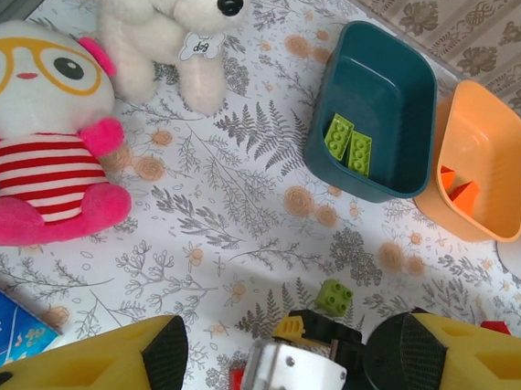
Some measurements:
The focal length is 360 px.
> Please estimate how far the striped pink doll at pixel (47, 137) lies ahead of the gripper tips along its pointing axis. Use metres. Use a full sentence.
Along where the gripper points, the separation between its tips and the striped pink doll at pixel (47, 137) is 0.207 metres.
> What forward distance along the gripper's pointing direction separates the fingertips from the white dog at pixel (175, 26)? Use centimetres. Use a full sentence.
The forward distance from the fingertips along the gripper's axis to the white dog at pixel (175, 26) is 27.6 centimetres.
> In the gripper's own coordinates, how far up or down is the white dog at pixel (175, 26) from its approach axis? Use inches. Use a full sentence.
The up/down move of the end effector in its own frame that lines it up with the white dog at pixel (175, 26) is 2.9 inches up.
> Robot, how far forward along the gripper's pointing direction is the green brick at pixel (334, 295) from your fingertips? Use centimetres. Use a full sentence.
Only counting the approach direction, the green brick at pixel (334, 295) is forward of the fingertip plane by 24.6 centimetres.
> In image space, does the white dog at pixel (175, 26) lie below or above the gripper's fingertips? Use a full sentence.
In the photo, the white dog at pixel (175, 26) is above the gripper's fingertips.
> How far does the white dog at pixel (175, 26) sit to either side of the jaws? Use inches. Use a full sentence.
Taken left-right from the claw, the white dog at pixel (175, 26) is located 4.0 inches left.
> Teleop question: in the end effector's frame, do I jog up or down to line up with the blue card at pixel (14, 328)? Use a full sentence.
For pointing at the blue card at pixel (14, 328), the required vertical shift in gripper coordinates is down.
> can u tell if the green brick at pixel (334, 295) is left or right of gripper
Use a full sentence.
To reach the green brick at pixel (334, 295), the hand has to go right.
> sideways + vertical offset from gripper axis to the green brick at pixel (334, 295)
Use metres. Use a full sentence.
In the gripper's frame, pointing the fingers straight at the green brick at pixel (334, 295) calls for a shift of 0.051 metres right and 0.200 metres down.
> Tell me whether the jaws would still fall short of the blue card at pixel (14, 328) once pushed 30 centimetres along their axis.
No.
